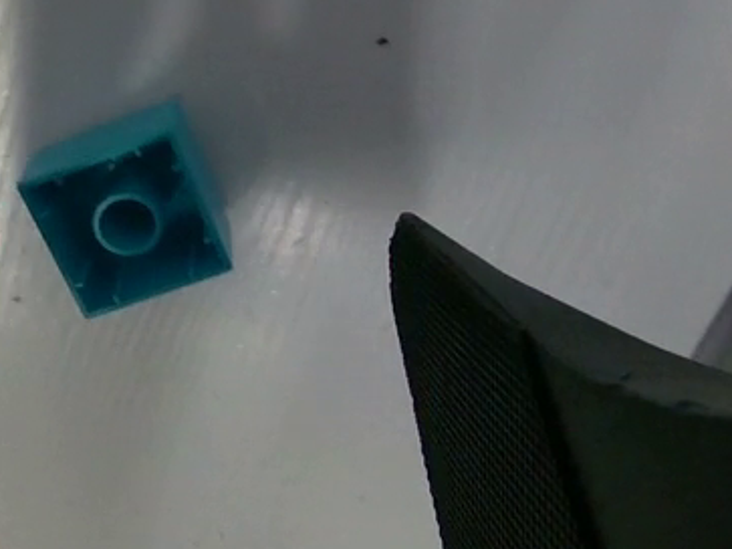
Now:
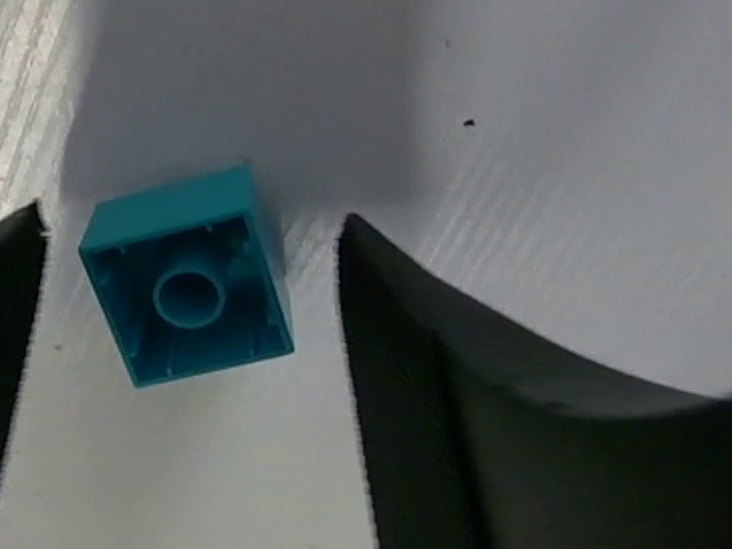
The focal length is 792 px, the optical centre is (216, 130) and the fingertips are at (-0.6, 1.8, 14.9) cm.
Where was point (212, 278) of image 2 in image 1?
[147, 204]
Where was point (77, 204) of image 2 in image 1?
[21, 154]
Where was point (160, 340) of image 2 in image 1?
[106, 270]
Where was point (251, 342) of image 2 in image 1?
[190, 263]
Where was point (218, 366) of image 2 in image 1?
[162, 290]
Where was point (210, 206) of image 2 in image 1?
[140, 135]
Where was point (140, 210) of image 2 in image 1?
[76, 147]
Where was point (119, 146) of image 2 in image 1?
[55, 93]
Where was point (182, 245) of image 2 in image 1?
[118, 175]
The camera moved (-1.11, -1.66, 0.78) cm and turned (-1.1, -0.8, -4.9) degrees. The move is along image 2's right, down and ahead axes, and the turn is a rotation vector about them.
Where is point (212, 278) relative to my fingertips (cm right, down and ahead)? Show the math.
In image 1: (147, 204)
Lens distortion: small
With the camera's turn undone = (147, 204) rotated by (1.1, 0.8, 4.9) degrees = (153, 183)
Disparity in y = 183 - 278 = -95 px
Pixels from centre = 183 - 130 = 53 px
Depth = (focal length * move down - pixels from centre * move ahead) / disparity = (792 * (-1.66) - 53 * 0.78) / (-95) = (-1314.72 - 41.34) / (-95) = -1356.06 / (-95) = 14.3 cm
Right of the camera = (x - centre x) * depth / focal length = (212 - 216) * 14.3 / 792 = -0.1 cm
Down from the camera = (y - centre y) * depth / focal length = (278 - 130) * 14.3 / 792 = 2.7 cm
From the fingertips = (right, down, depth) - fingertips = (-0.1, 2.7, 14.3) - (-0.6, 1.8, 14.9) = (0.5, 0.9, -0.6) cm
Between the fingers? yes
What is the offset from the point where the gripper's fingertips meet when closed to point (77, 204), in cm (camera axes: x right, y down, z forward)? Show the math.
In image 1: (21, 154)
Lens distortion: small
With the camera's turn undone = (21, 154) rotated by (1.1, 0.8, 4.9) degrees = (32, 123)
Disparity in y = 123 - 204 = -81 px
Pixels from centre = 123 - 130 = -7 px
Depth = (focal length * move down - pixels from centre * move ahead) / disparity = (792 * (-1.66) - (-7) * 0.78) / (-81) = (-1314.72 - (-5.46)) / (-81) = -1309.26 / (-81) = 16.2 cm
Right of the camera = (x - centre x) * depth / focal length = (77 - 216) * 16.2 / 792 = -2.8 cm
Down from the camera = (y - centre y) * depth / focal length = (204 - 130) * 16.2 / 792 = 1.5 cm
From the fingertips = (right, down, depth) - fingertips = (-2.8, 1.5, 16.2) - (-0.6, 1.8, 14.9) = (-2.2, -0.3, 1.3) cm
Between the fingers? maybe
